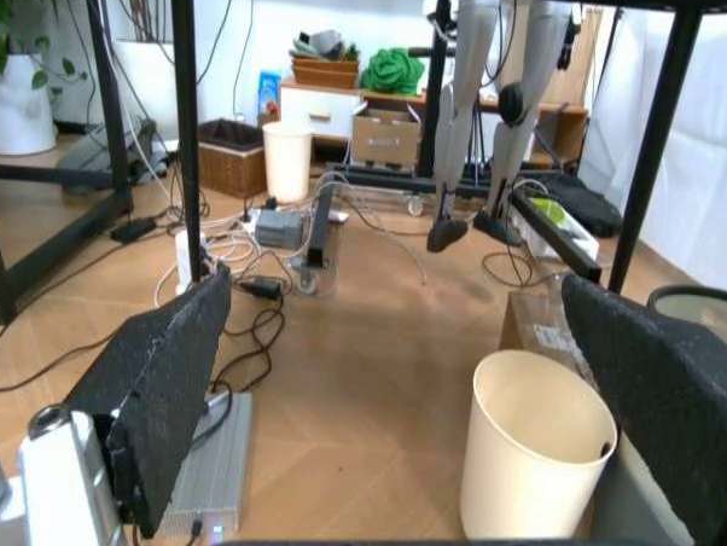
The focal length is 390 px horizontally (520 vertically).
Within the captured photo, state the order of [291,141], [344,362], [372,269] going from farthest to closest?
[291,141] → [372,269] → [344,362]

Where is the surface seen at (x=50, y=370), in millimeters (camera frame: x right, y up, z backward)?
(-813, -189, -987)

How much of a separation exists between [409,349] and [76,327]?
98.4 centimetres

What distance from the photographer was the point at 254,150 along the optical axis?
1952mm

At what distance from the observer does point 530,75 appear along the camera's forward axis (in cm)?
117.1

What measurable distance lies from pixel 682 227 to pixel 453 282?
99.3 centimetres

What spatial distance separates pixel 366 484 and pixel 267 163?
1442 millimetres

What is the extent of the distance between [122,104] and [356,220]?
4.534 ft

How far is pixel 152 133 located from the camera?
219.9cm

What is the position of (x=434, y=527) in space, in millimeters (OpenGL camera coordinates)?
(140, -376, -768)

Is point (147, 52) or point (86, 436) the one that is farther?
point (147, 52)

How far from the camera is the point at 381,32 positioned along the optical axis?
2.449 meters

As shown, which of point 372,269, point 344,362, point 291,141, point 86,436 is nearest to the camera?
point 86,436

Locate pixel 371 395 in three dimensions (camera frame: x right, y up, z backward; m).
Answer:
(0.021, -0.242, -1.031)

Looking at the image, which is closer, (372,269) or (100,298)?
(100,298)

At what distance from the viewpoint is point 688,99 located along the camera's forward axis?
1617 millimetres

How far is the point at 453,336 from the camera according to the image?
126.2cm

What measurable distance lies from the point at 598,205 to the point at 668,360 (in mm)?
2332

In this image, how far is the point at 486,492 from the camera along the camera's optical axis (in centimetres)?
65.3

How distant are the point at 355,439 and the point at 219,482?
311 mm

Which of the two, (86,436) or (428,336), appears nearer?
(86,436)

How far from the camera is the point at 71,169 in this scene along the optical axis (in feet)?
6.025

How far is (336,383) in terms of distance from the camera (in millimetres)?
1051
